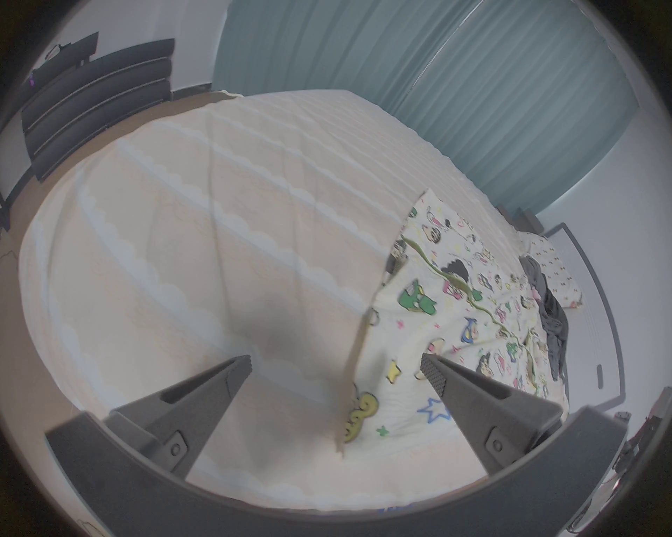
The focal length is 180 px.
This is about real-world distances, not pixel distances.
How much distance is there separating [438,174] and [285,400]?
721 millimetres

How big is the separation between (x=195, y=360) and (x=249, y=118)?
0.348 m

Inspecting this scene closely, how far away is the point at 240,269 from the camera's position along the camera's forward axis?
0.120 metres

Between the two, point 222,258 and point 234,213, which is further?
point 234,213

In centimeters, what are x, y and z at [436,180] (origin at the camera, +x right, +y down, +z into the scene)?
(31.3, -27.2, 47.9)

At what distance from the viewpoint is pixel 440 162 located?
710 mm

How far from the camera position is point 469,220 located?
1.470ft

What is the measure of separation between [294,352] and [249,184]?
0.160 m

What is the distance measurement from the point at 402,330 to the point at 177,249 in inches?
7.46

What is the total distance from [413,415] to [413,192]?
361 millimetres

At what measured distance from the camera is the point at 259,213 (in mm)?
150

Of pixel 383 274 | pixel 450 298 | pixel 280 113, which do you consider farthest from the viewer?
pixel 280 113

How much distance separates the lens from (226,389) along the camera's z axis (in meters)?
0.066

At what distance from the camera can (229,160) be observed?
0.167 m

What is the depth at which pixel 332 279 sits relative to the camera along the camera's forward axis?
0.150m

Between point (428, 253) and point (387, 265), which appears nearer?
point (387, 265)

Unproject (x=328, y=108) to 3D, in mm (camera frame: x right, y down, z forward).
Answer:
(-18, -465, 421)

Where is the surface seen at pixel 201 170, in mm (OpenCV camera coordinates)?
(-136, -100, 144)

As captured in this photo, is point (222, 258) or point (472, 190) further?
point (472, 190)

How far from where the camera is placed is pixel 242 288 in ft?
0.375

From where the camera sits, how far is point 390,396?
11.8cm

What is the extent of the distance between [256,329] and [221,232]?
8.0 centimetres

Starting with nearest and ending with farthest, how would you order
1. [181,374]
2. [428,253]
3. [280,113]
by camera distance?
[181,374] < [428,253] < [280,113]
